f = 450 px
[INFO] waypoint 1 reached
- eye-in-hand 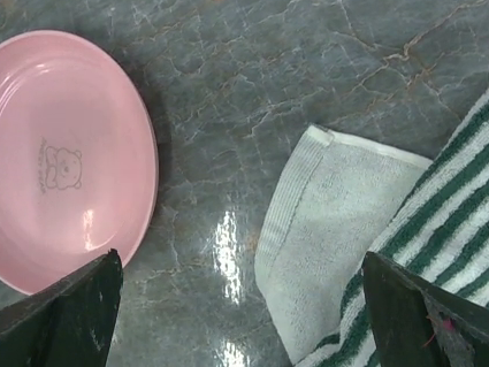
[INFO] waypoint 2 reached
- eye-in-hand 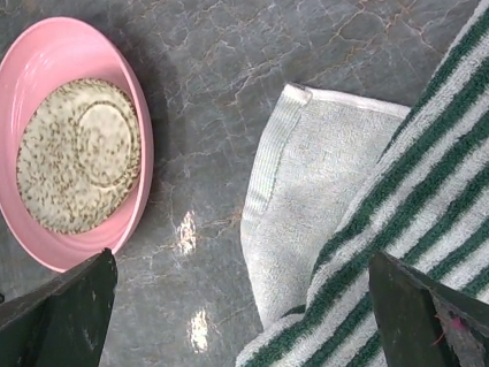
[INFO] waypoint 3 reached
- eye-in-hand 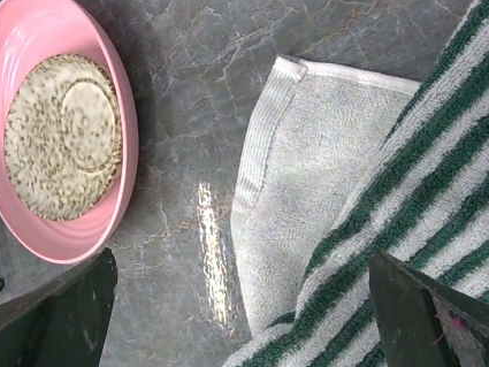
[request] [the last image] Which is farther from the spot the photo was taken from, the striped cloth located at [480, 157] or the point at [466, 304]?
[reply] striped cloth located at [480, 157]
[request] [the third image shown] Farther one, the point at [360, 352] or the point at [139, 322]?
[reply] point at [139, 322]
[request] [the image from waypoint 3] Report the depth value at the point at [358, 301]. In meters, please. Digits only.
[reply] 0.193
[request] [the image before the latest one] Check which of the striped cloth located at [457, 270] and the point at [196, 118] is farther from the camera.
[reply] point at [196, 118]
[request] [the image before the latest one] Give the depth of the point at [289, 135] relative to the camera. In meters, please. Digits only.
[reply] 0.265
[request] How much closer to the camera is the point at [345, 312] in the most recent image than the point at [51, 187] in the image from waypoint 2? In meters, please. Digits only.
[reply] 0.200
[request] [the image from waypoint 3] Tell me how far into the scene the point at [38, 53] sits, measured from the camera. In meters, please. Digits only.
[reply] 0.349
